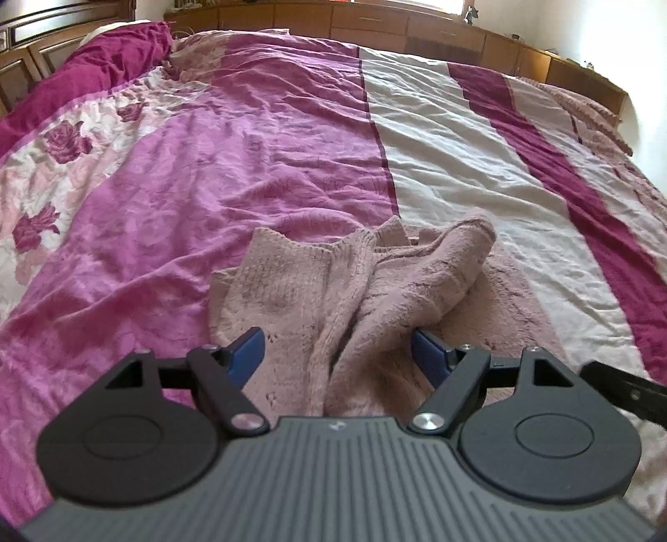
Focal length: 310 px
Work out how far point (x=341, y=138) is from the camera's viewpoint.
19.3 inches
How far does point (x=564, y=281) lie from the point of view of this shot?
11.7 inches
Point (x=236, y=68) — depth?
28.2 inches
What distance separates point (x=306, y=297) from point (x=564, y=281)?
11.8 inches
Determine whether point (x=431, y=166) is located at a distance greater than 8 inches from the camera. Write 1 for yes and 0 for no.
1
Tell me whether point (x=382, y=519) is closer to the camera than point (x=306, y=297). Write 1 for yes and 0 for no.
1
Tell me the distance from the viewpoint to point (x=240, y=188).
14.4 inches
